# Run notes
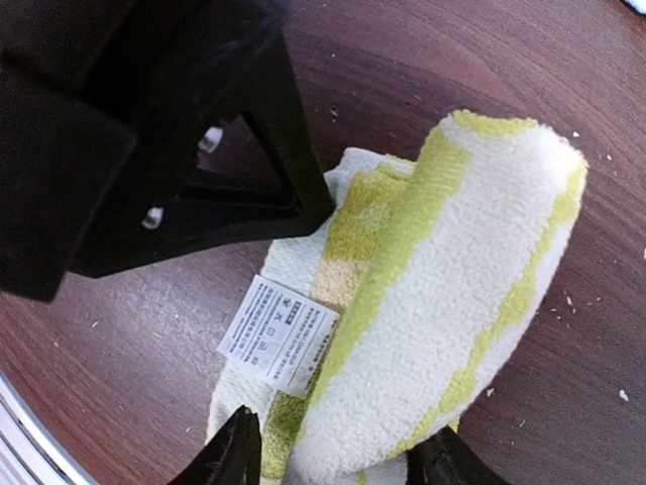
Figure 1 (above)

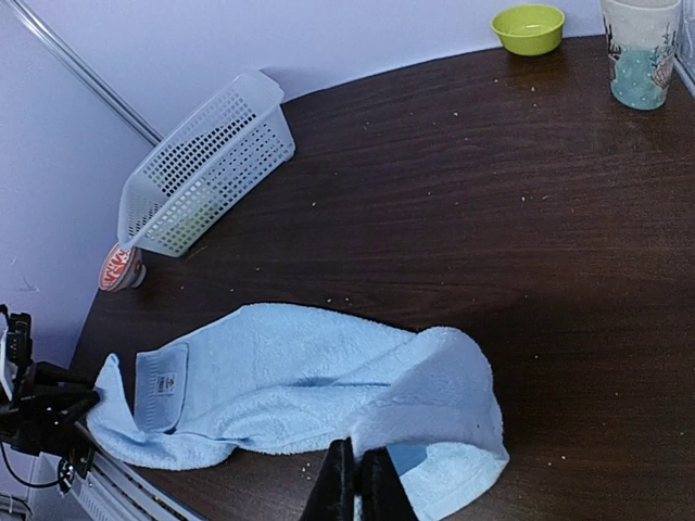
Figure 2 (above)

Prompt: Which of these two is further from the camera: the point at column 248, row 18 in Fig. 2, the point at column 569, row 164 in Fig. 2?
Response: the point at column 248, row 18 in Fig. 2

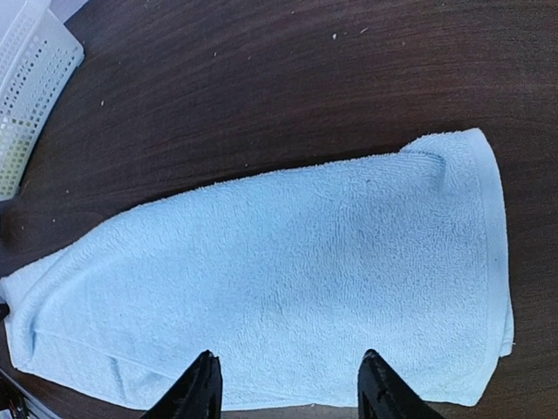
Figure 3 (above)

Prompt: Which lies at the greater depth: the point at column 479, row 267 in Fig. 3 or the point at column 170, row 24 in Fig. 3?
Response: the point at column 170, row 24 in Fig. 3

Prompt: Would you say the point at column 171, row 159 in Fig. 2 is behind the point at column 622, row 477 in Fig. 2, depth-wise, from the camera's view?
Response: yes

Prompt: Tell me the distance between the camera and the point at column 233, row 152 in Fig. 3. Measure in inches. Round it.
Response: 8 in

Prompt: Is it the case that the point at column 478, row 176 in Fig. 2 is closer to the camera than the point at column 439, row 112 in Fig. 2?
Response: yes

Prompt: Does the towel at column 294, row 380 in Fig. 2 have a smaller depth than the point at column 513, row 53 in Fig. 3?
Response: no

